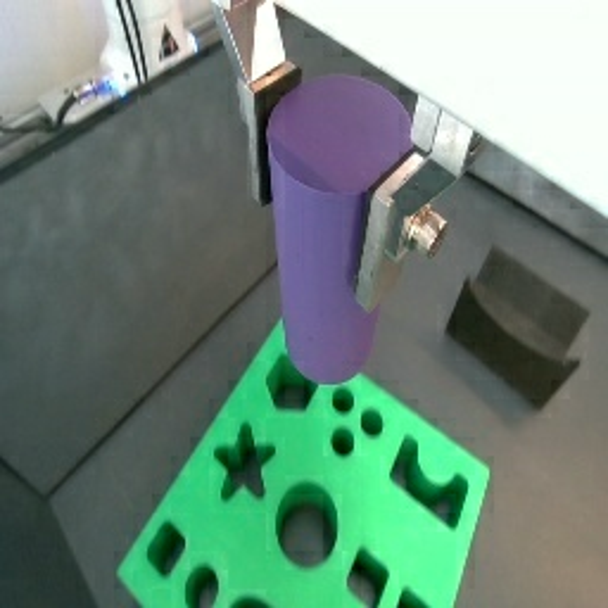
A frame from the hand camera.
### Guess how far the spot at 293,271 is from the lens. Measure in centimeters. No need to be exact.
16 centimeters

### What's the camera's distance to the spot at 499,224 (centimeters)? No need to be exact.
54 centimeters

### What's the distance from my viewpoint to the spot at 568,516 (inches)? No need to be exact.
14 inches

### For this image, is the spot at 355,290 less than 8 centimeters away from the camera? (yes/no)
no

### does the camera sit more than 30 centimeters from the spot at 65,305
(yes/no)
yes

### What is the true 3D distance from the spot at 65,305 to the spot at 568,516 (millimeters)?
522 millimeters

